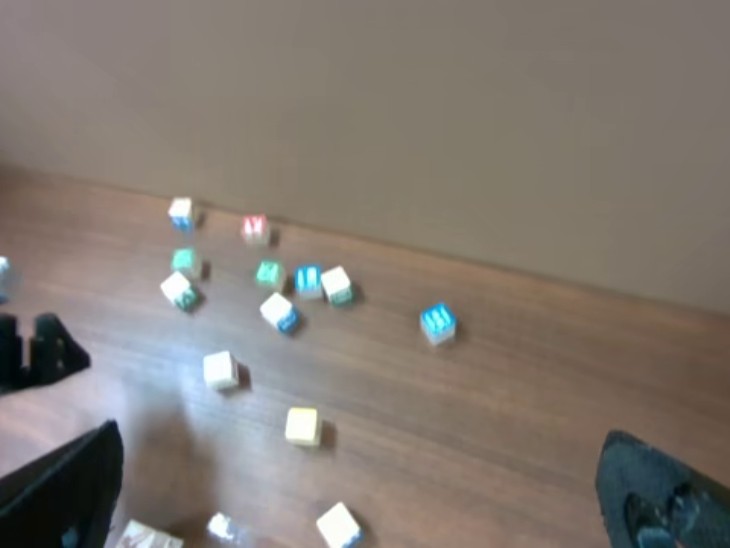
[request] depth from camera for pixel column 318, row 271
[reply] 609 mm
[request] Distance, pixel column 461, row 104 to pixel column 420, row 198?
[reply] 143 mm
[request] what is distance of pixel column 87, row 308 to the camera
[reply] 657 mm
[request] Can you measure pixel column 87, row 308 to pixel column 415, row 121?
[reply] 499 mm
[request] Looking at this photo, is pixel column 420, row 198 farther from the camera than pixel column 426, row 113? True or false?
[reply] true
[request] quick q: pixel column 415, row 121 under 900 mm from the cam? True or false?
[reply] true
